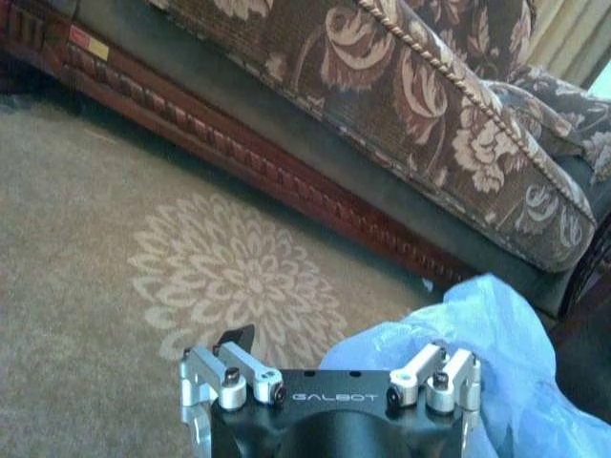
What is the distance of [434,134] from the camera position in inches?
25.01

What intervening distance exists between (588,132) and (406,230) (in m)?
0.73

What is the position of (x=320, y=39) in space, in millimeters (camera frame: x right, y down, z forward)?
(17, -244, 524)

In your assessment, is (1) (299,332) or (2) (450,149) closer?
(1) (299,332)

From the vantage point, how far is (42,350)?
0.35 metres

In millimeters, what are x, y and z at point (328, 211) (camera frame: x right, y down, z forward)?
(45, -37, 751)

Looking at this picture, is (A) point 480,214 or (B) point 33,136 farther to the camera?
(A) point 480,214

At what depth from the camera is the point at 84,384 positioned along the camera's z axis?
0.35m

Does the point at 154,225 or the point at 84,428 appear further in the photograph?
the point at 154,225

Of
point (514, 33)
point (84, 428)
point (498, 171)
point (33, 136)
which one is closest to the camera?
point (84, 428)

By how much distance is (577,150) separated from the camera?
0.98 m

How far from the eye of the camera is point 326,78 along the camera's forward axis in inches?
21.55

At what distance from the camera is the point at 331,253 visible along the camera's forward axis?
86.6cm

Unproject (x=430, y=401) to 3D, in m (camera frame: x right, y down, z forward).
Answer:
(0.048, 0.051, 0.123)

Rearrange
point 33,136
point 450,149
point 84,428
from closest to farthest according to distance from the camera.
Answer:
point 84,428, point 33,136, point 450,149

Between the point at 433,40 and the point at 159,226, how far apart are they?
589 mm

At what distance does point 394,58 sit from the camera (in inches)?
22.44

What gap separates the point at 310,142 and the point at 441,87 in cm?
27.5

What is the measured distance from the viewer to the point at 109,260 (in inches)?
18.30

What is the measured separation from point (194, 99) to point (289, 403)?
1.875ft

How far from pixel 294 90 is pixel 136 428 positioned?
0.44m

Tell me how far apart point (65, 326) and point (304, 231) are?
0.56m

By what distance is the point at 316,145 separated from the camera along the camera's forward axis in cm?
68.4
